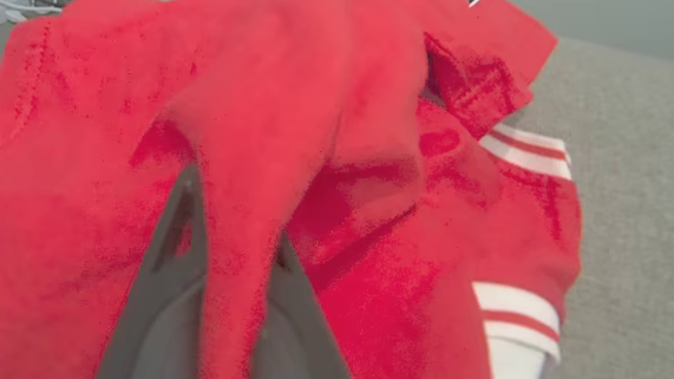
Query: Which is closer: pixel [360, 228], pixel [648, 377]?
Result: The nearer one is pixel [360, 228].
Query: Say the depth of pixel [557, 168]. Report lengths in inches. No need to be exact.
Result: Depth: 9 in.
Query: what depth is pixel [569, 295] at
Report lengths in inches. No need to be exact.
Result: Looks like 9 in.
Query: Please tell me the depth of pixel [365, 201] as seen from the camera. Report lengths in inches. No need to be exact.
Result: Around 6 in.
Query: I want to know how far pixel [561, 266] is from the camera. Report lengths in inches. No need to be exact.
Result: About 8 in from the camera.
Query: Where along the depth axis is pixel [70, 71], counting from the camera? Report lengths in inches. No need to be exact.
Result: It's 7 in away.
